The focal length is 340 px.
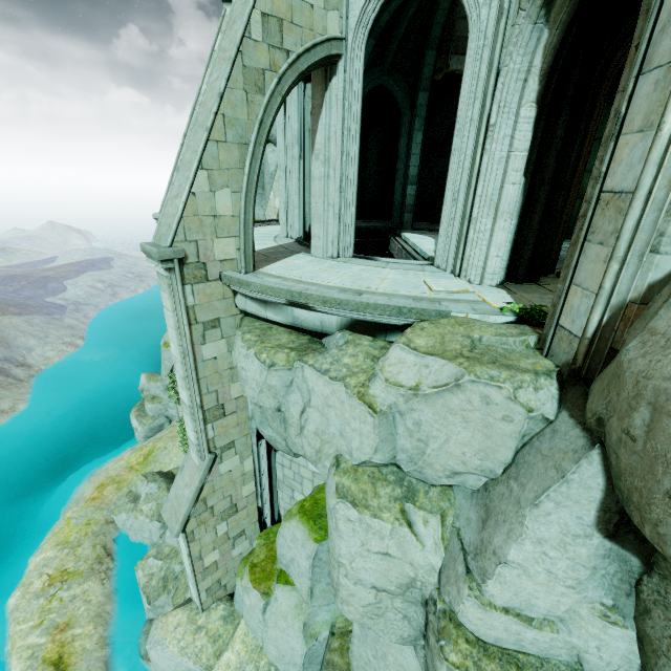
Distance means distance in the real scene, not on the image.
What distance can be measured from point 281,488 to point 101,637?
37.6 feet

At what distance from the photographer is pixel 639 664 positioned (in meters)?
2.95

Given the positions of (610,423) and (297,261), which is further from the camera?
(297,261)

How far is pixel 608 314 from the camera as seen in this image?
3.33 meters

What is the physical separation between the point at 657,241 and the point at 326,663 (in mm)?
8645

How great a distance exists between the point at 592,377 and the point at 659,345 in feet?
4.72

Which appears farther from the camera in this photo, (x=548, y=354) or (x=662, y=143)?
(x=548, y=354)

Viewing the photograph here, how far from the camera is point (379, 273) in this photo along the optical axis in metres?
7.53

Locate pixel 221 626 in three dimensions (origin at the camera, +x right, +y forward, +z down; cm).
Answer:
(-317, 936, 812)

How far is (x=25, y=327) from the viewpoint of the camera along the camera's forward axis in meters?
34.3

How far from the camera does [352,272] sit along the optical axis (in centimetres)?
754

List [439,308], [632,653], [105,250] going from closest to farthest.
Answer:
[632,653] → [439,308] → [105,250]

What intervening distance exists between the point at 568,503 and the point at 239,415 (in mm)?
6906

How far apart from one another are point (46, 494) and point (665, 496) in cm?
2971

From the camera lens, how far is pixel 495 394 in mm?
3537

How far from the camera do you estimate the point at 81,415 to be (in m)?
29.0

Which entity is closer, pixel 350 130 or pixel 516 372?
pixel 516 372

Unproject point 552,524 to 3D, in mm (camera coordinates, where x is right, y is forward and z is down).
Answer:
(2053, 3182, 1795)

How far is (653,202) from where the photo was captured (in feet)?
9.55

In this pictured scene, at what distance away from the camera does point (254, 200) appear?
22.3 ft

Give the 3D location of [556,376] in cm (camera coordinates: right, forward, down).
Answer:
(242, 368, 45)

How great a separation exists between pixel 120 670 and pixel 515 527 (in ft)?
57.5

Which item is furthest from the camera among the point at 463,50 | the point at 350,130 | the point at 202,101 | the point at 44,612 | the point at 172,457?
the point at 172,457
